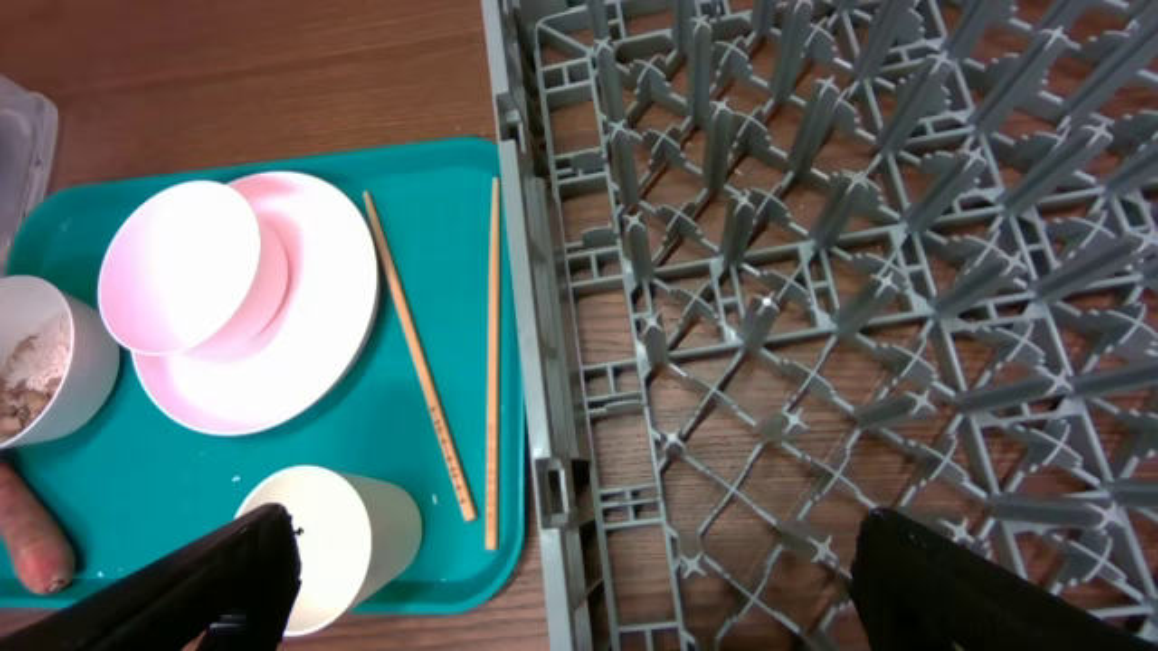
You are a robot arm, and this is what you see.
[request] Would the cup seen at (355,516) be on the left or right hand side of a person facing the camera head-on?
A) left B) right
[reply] B
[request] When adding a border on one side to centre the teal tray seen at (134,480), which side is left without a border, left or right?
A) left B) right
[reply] B
